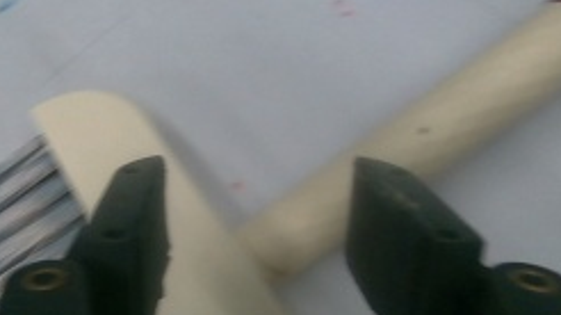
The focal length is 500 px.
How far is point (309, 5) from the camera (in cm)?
19.0
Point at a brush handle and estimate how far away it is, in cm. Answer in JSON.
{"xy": [559, 44], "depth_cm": 14.9}
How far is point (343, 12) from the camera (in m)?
0.187
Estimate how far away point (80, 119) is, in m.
0.170
